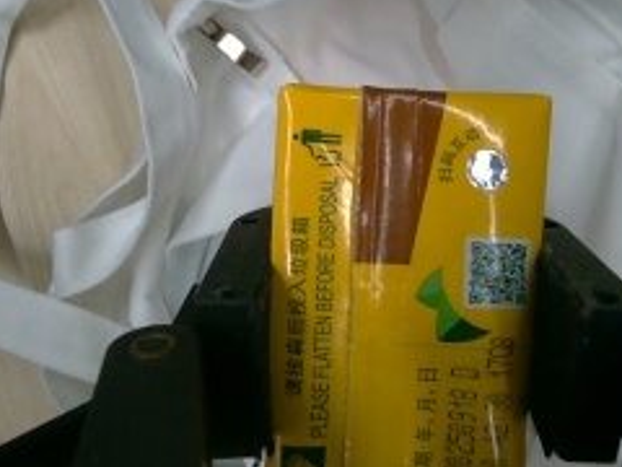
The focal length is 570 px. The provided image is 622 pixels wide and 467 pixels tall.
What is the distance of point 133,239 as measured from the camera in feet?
0.662

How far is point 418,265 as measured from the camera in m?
0.069

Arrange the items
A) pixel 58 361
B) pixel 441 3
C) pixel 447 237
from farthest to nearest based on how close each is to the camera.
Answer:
pixel 441 3
pixel 58 361
pixel 447 237

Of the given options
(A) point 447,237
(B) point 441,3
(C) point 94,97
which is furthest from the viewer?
(C) point 94,97

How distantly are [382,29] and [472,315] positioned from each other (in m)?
0.199

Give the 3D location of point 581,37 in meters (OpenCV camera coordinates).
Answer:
(0.108, -0.078, 0.215)

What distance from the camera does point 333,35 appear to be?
238mm

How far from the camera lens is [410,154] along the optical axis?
0.226 feet

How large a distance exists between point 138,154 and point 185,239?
59 mm

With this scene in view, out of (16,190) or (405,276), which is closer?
(405,276)

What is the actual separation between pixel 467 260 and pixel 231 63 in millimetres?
186

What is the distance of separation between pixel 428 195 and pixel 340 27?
0.189 meters

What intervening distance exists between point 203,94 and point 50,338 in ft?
0.351

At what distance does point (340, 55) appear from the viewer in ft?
0.777

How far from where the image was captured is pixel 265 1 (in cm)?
19.0

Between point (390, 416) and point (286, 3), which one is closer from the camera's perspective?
point (390, 416)

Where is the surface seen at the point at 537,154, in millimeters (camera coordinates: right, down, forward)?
(29, -10, 69)

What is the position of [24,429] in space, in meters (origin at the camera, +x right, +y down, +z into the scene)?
(-0.126, 0.086, 0.258)

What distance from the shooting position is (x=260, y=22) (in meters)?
0.233

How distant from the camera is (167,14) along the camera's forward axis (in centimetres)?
25.2

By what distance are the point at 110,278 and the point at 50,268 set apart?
0.060 meters

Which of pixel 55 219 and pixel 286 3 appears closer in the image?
pixel 286 3

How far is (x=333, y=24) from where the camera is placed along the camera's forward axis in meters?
0.237
